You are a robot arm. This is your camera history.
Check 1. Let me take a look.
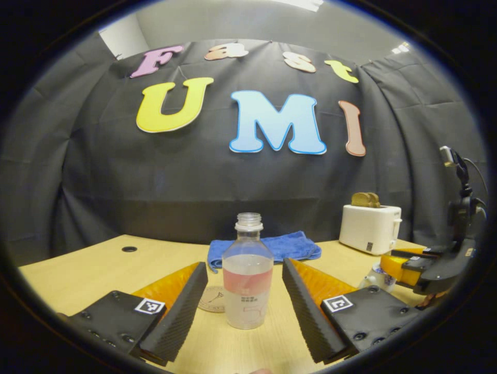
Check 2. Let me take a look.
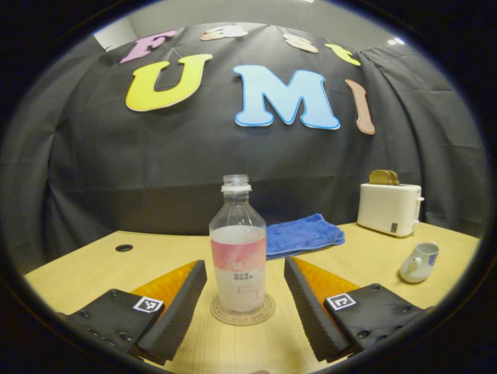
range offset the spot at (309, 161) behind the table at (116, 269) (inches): 11.3
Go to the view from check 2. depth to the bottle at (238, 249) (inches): 6.1
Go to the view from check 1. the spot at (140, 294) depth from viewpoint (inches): 2.7
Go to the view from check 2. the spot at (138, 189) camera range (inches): 19.0
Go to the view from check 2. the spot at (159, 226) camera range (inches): 19.8
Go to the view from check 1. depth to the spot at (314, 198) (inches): 24.2
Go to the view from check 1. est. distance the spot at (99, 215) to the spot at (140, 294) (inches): 33.1
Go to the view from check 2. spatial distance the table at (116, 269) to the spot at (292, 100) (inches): 30.9
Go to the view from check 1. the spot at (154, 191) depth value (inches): 22.9
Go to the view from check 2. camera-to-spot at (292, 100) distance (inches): 20.1
